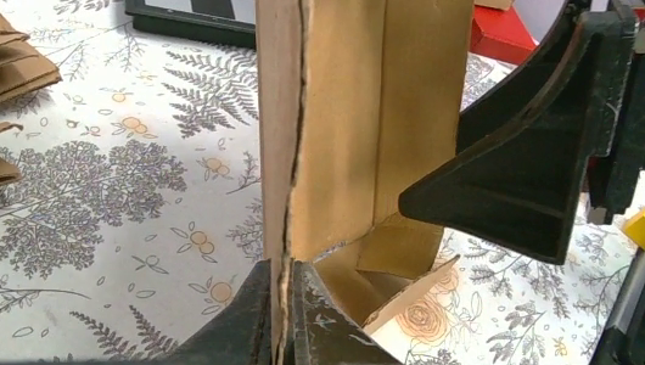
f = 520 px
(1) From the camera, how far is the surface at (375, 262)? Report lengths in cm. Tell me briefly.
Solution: From the viewpoint of this photo, the surface at (375, 262) is 29cm away.
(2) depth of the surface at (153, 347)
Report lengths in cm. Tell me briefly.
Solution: The depth of the surface at (153, 347) is 25cm.
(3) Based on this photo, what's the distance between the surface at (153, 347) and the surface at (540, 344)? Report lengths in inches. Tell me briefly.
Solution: The direct distance between the surface at (153, 347) and the surface at (540, 344) works out to 10in.
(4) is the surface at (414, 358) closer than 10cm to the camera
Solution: No.
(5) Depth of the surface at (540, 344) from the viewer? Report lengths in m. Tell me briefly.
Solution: In this image, the depth of the surface at (540, 344) is roughly 0.36m.
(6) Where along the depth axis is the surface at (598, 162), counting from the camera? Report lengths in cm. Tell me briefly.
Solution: Seen from the camera, the surface at (598, 162) lies at a depth of 24cm.
